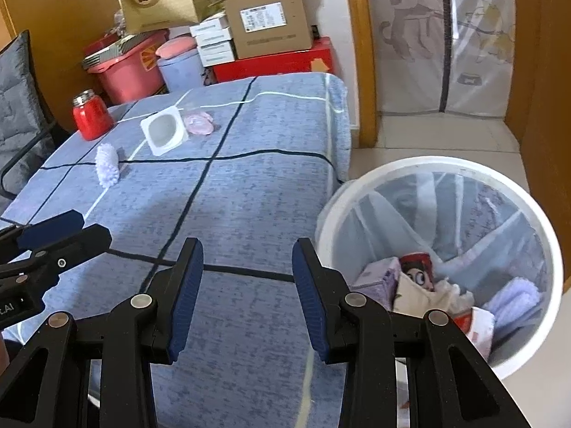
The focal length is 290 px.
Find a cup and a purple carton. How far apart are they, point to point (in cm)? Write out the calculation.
Cup: pixel (164, 133), depth ≈ 42.6 cm
Purple carton: pixel (377, 277), depth ≈ 23.9 cm
Gap across the image ≈ 29.8 cm
Depth gap = 42.6 − 23.9 = 18.7 cm
Straight-line distance = √(gap across the image² + depth gap²) = √(29.8² + 18.7²) = 35.2 cm
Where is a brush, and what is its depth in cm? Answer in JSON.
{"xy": [107, 160], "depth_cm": 39.0}
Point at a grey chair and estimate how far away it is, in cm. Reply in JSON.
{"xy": [7, 106], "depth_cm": 60.1}
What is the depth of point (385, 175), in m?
0.274
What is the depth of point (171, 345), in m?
0.066
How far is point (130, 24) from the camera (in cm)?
85.6
